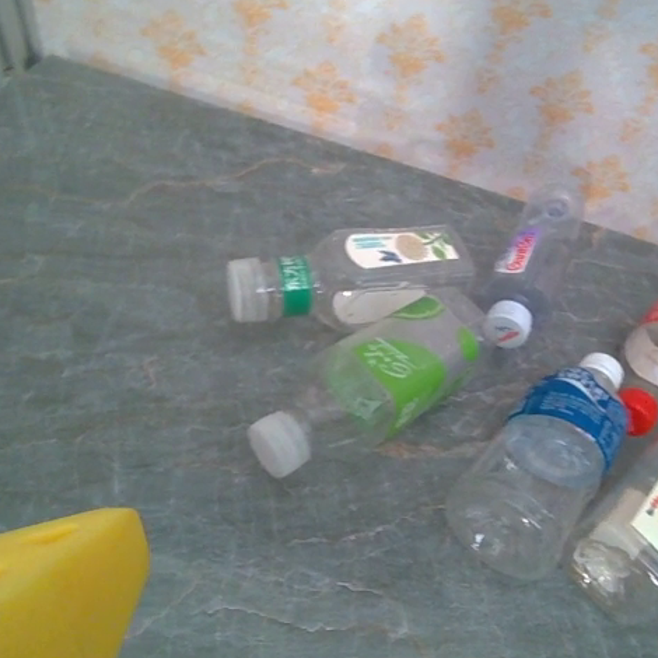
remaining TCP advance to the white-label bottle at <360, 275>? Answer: The white-label bottle at <360, 275>: 0.261 metres.
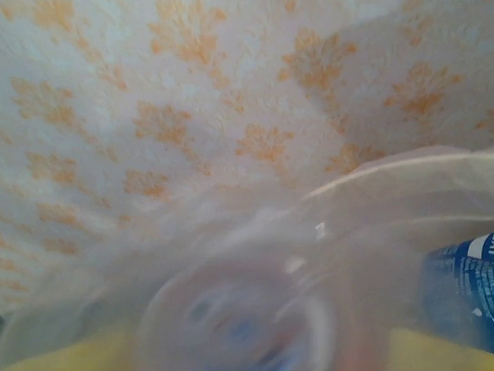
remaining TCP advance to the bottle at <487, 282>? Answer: The bottle at <487, 282>: 0.057 metres.
